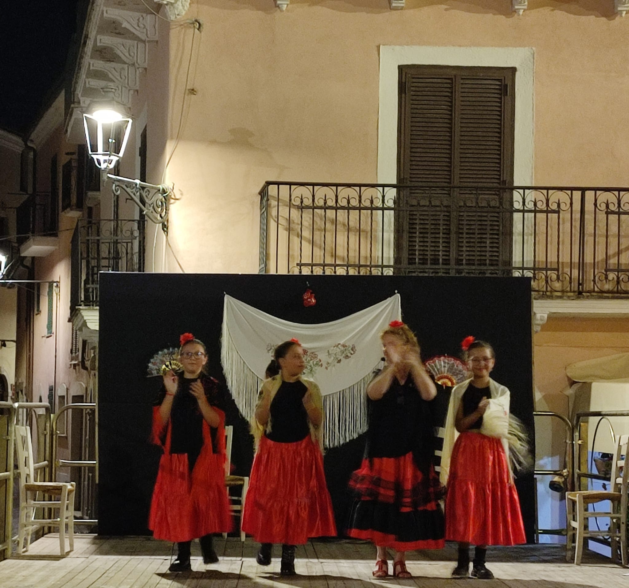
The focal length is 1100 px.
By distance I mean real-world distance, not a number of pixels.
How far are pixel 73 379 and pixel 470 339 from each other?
1412 cm

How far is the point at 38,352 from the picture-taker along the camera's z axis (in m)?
24.9

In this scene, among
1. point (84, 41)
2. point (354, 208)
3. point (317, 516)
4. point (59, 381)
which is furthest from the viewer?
point (59, 381)

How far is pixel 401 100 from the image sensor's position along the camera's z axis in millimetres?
11727

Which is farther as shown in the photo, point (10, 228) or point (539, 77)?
point (10, 228)

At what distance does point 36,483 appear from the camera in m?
8.87

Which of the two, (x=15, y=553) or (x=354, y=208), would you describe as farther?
(x=354, y=208)

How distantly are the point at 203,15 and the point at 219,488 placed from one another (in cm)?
564

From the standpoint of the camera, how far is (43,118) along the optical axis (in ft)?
78.0

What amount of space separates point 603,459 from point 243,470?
11.5 feet

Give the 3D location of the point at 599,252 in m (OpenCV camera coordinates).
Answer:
(3.03, -0.44, 11.66)

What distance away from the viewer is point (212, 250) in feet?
37.4

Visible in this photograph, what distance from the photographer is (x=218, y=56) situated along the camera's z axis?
11570 mm

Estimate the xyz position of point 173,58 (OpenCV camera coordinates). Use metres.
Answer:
(-1.48, -2.47, 11.52)

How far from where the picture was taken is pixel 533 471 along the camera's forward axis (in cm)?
927

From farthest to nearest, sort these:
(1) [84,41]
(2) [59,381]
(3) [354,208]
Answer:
(2) [59,381] → (1) [84,41] → (3) [354,208]

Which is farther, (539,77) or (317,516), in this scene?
(539,77)

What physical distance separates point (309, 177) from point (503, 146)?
6.98ft

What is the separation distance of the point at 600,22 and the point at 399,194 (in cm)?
294

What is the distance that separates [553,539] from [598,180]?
12.6 feet

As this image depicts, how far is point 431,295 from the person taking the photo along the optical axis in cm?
951

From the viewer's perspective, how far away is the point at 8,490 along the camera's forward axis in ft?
27.3

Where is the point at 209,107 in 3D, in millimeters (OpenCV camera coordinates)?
(-1110, -1967, 11531)
